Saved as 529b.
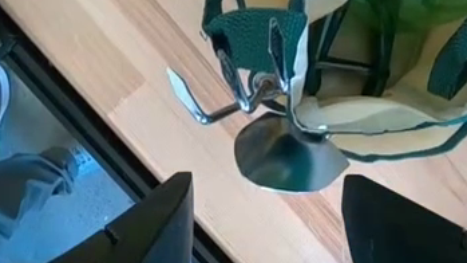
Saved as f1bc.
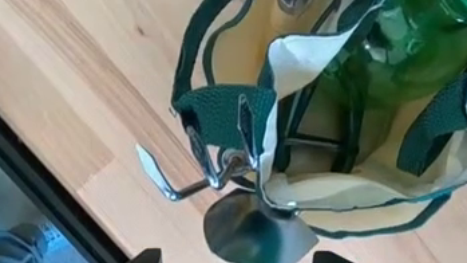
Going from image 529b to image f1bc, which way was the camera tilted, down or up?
Up
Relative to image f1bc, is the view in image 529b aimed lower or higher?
Lower
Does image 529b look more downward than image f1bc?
Yes
